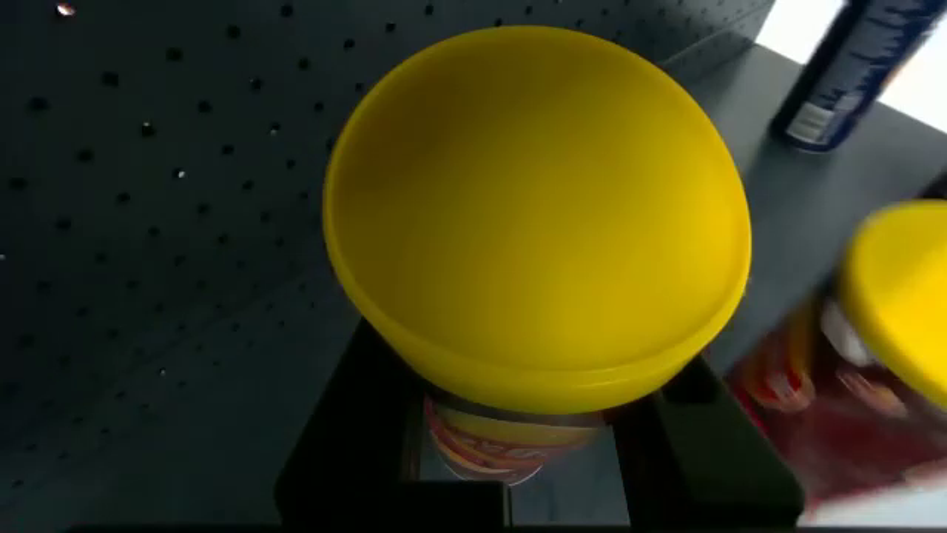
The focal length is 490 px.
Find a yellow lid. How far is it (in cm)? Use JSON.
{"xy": [534, 222], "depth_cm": 7.1}
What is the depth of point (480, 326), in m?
0.065
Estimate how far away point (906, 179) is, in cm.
43.5
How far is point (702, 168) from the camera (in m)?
0.077
